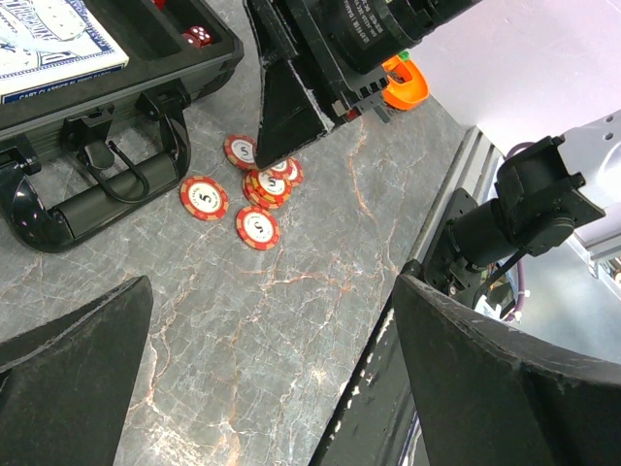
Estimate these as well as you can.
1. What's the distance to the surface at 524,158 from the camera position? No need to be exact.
The camera is 42 cm from the surface at 524,158.
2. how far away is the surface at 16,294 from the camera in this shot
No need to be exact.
Roughly 22 cm from the viewpoint.
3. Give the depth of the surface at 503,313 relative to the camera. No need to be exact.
Depth: 50 cm.
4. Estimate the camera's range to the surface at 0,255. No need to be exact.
Roughly 22 cm from the viewpoint.
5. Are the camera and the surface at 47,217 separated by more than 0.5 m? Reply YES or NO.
NO
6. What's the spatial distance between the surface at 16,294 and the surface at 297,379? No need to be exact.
That's roughly 19 cm.
